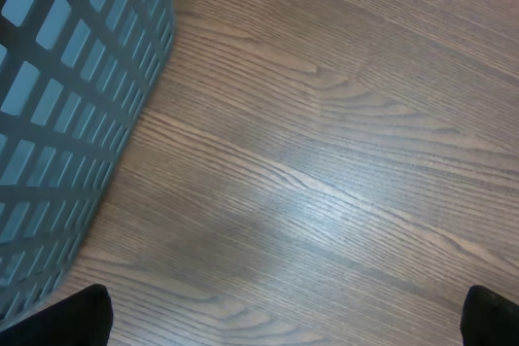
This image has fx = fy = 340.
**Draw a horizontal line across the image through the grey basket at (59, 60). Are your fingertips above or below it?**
Below

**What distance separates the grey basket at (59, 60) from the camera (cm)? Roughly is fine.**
18 centimeters

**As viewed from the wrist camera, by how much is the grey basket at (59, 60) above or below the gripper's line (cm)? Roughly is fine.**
Up by 5 centimeters

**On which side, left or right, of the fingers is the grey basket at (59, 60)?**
Left

